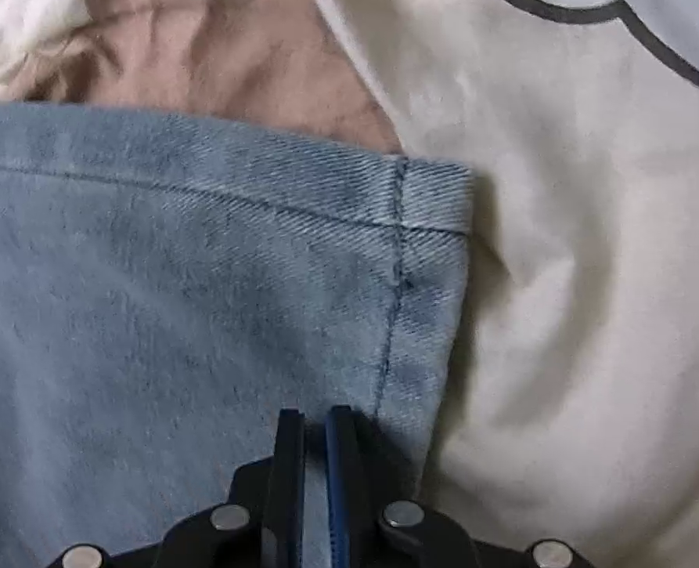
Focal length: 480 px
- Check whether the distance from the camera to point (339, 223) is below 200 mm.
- Yep.
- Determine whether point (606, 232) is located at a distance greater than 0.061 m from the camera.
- Yep.
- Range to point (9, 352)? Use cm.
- 13.4 cm.
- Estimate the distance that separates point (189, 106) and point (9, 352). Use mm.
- 103 mm.
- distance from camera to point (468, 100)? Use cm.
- 10.6 cm.
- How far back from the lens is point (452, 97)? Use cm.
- 10.6 cm.
